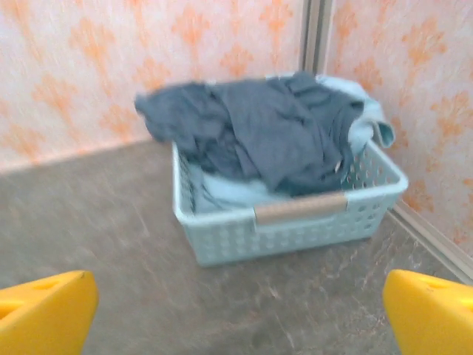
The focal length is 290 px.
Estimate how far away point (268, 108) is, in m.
0.368
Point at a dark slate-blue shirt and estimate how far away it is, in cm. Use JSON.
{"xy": [281, 141], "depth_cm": 34.1}
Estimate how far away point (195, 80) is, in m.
0.483
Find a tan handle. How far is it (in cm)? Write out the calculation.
Location: (299, 209)
Edges: (255, 215), (347, 201)
Apparent size = sqrt((347 - 255)**2 + (215 - 201)**2) = 93 px
Real size ~ 8.0 cm
Distance from the camera = focal length * real size / apparent size = 290 * 8.0 / 93 = 24.9 cm
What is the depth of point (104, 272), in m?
0.295
